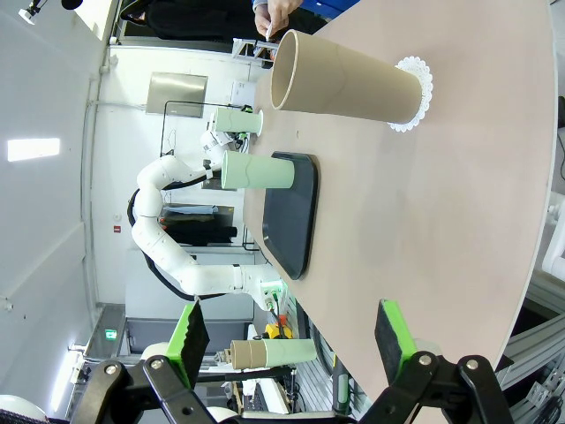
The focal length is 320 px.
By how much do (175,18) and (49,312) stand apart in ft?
10.134

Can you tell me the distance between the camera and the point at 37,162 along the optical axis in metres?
2.339

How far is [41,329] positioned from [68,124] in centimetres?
223.9

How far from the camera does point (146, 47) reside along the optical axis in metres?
3.708

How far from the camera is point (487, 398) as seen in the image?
70mm

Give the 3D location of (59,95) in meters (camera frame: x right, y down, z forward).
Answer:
(-2.358, -1.292, 2.549)

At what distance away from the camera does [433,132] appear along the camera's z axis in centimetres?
31.3

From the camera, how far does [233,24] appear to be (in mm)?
2051

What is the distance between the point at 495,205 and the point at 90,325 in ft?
16.588

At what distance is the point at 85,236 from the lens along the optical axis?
3724 mm

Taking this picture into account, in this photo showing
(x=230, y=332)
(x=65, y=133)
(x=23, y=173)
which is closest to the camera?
(x=23, y=173)

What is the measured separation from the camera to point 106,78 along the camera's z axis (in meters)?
3.637

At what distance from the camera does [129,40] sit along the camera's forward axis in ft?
11.895

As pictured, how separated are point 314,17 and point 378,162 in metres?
2.388

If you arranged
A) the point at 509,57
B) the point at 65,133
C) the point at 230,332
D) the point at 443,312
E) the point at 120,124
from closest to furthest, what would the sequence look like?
1. the point at 509,57
2. the point at 443,312
3. the point at 65,133
4. the point at 120,124
5. the point at 230,332

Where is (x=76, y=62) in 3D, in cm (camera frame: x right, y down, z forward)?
(-237.3, -178.1, 274.0)

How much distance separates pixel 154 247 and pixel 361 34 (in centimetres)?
93.8

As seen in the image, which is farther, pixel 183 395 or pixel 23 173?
pixel 23 173

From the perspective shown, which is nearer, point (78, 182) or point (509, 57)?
point (509, 57)

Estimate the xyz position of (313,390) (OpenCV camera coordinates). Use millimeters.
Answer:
(84, 534, 906)

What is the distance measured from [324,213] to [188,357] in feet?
1.576

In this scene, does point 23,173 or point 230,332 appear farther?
point 230,332

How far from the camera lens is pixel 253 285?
116.8cm
